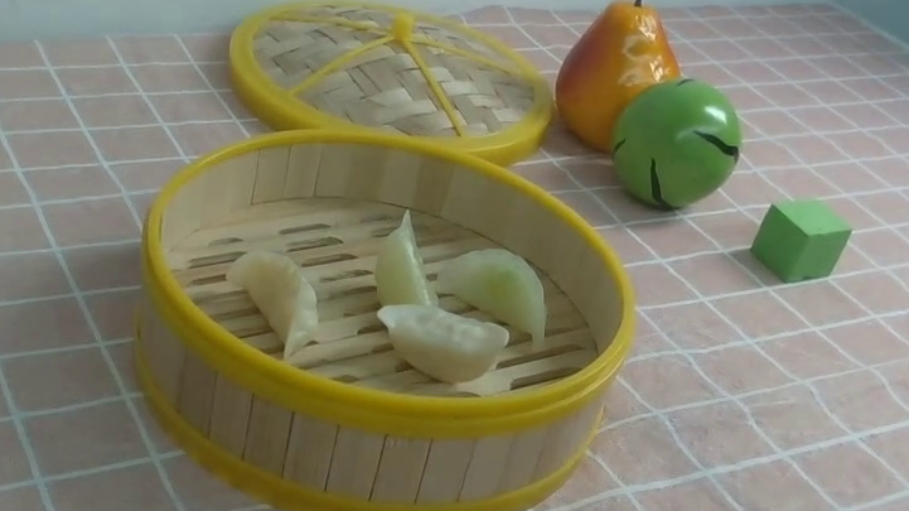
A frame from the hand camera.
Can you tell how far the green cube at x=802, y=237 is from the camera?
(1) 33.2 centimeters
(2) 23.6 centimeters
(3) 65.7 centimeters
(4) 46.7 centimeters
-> 3
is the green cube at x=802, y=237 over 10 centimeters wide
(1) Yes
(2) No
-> 2
